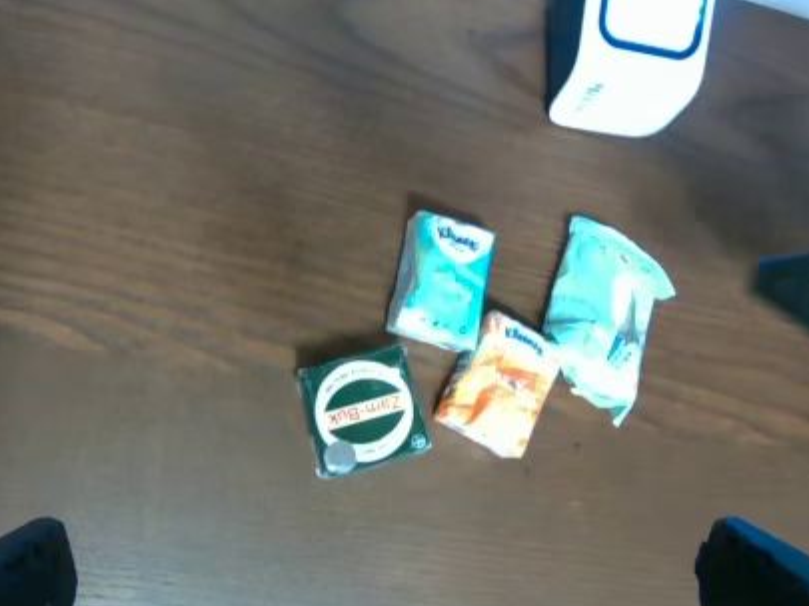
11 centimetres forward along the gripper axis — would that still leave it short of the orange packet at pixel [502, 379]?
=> yes
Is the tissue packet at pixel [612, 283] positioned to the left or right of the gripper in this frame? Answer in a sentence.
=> It's right for the tissue packet at pixel [612, 283].
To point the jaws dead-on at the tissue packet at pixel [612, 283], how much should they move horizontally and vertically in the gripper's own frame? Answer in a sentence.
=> It's 14.2 centimetres to the right and 7.9 centimetres down in the gripper's frame.
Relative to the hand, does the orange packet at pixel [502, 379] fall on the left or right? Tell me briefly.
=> Right.
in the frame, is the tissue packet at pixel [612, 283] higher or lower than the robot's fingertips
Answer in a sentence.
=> The tissue packet at pixel [612, 283] is higher in the frame.
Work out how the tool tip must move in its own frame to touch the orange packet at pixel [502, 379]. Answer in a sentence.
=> Measured from the fingertips in the tool frame, the orange packet at pixel [502, 379] lies 7.0 centimetres to the right, 12.0 centimetres down and 25.4 centimetres forward.
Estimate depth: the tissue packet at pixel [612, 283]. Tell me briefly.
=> 40.0 centimetres from the camera.
